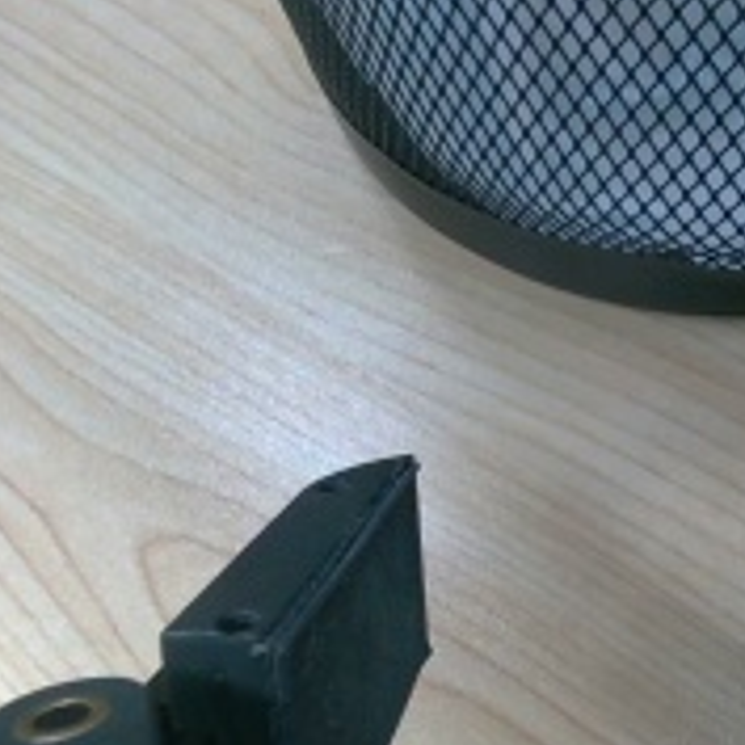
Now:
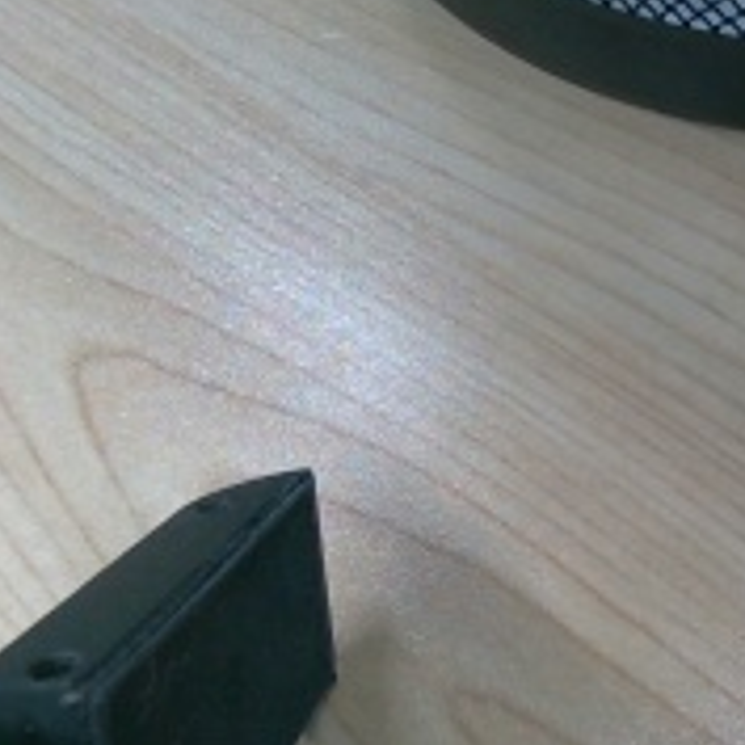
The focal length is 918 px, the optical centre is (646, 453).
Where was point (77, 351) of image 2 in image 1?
[142, 538]
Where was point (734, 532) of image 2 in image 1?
[677, 659]
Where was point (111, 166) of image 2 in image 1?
[159, 375]
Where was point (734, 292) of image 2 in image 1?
[671, 455]
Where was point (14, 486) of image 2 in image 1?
[99, 655]
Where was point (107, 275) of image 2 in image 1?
[162, 471]
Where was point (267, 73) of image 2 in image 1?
[281, 286]
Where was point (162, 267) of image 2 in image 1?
[206, 461]
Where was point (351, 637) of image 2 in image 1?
out of view
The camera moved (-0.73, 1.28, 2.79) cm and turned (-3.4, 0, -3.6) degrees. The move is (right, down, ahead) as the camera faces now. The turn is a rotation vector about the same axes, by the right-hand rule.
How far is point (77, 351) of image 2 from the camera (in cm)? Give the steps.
Same point in image 1: (142, 538)
Lens distortion: small
Without the rotation = (142, 538) rotated by (3.4, 0, 3.6) degrees = (141, 452)
Parallax in y = 452 - 351 = 101 px
Pixels from centre = 452 - 453 = -1 px
Depth = (focal length × move down - pixels from centre × move ahead) / parallax = (918 × 1.28 - (-1) × 2.79) / 101 = (1175.04 - (-2.79)) / 101 = 1177.83 / 101 = 11.7 cm
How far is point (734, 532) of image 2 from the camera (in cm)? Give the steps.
Same point in image 1: (677, 659)
Lens distortion: small
Without the rotation = (677, 659) rotated by (3.4, 0, 3.6) degrees = (665, 604)
Parallax in y = 604 - 532 = 72 px
Pixels from centre = 604 - 453 = 151 px
Depth = (focal length × move down - pixels from centre × move ahead) / parallax = (918 × 1.28 - 151 × 2.79) / 72 = (1175.04 - 421.29) / 72 = 753.75 / 72 = 10.5 cm
